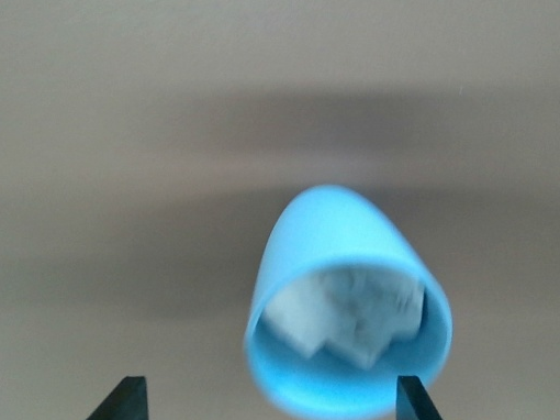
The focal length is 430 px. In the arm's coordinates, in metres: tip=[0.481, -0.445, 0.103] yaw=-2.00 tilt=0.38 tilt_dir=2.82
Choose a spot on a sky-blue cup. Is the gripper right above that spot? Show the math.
Sky-blue cup: at (335, 286)
Where the gripper would land: (273, 354)
Offset right in the picture: about 0.028 m
Offset up in the picture: about 0.020 m
Picture right, in the arm's axes = (cos(yaw), sin(yaw)) = (cos(-2.00), sin(-2.00)) = (-0.416, -0.909)
Picture up, in the arm's axes = (-sin(yaw), cos(yaw)) = (0.909, -0.416)
Move = offset right * picture right + offset up * picture up = 0.028 * (-0.416, -0.909) + 0.020 * (0.909, -0.416) = (0.007, -0.034) m
Target = tip + move = (0.481, -0.445) + (0.007, -0.034) = (0.488, -0.479) m
Distance to move = sqrt(0.007^2 + (-0.034)^2) = 0.035 m
Lined up (within 0.02 m)? 0.035 >= 0.02, so no
